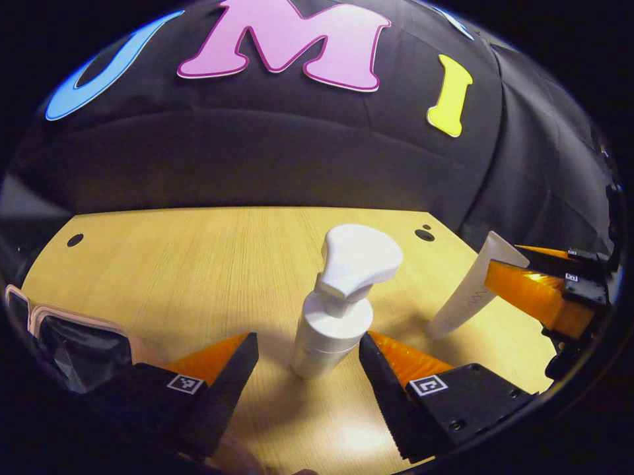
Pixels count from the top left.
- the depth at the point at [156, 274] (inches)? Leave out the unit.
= 10.7
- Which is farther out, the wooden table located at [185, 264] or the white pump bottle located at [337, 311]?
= wooden table
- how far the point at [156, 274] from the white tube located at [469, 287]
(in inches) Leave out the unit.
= 17.3
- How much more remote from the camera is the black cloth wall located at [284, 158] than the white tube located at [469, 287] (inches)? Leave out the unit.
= 8.2
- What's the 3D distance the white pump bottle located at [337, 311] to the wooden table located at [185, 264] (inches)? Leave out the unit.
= 12.1
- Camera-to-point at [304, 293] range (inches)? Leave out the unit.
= 11.9
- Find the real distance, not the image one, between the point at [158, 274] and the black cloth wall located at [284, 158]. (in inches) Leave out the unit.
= 13.2
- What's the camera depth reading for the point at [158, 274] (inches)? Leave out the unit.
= 10.7
